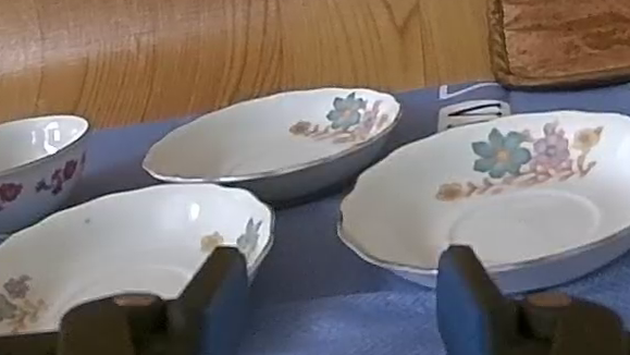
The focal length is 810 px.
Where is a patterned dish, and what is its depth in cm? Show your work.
Pixel: (248, 133)
Endpoints: (155, 178), (396, 121)
Apparent span = √((396 - 155)² + (178 - 121)²) = 248 px
Physical span ≈ 11.0 cm
Distance = focal length · physical span / apparent span = 810 · 11.0 / 248 = 35.9 cm
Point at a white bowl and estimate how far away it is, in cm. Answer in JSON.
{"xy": [133, 241], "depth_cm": 29.5}
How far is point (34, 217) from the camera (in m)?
0.341
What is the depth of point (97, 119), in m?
0.515
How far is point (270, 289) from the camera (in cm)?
26.4
